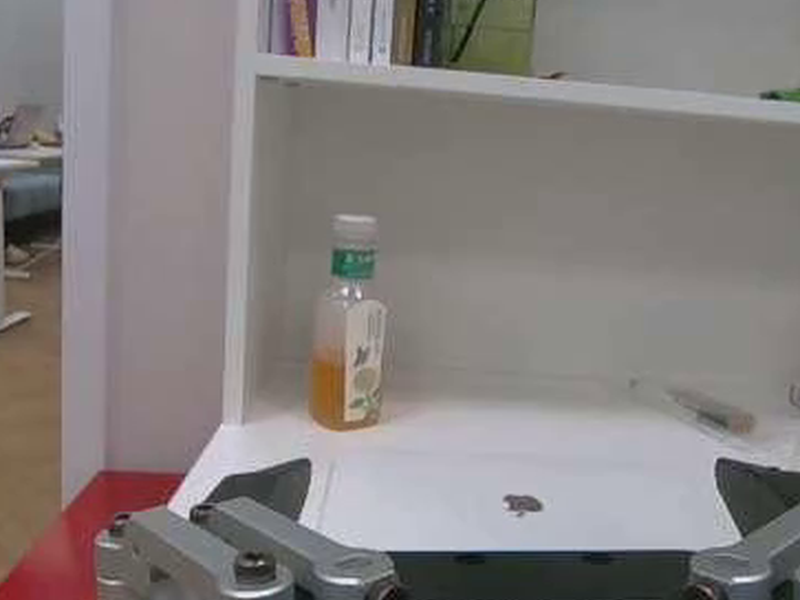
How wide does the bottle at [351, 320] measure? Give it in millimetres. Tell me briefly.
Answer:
Roughly 67 mm.
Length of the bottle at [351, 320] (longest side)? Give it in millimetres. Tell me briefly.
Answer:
204 mm, roughly.
